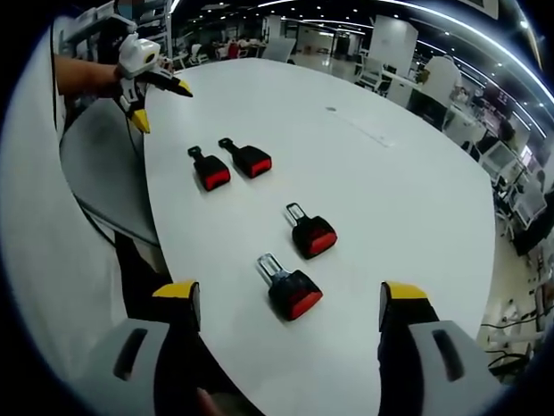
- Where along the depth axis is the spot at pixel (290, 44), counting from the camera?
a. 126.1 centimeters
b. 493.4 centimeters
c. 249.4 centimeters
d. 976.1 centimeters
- a
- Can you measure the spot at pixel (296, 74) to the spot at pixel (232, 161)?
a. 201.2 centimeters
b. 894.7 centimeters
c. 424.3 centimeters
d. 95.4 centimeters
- d
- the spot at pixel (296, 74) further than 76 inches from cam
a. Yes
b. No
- b
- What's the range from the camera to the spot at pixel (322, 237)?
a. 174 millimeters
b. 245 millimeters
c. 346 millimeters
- b
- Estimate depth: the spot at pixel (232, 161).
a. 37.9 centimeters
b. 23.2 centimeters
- a
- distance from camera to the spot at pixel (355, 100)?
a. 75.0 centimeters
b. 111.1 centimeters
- a
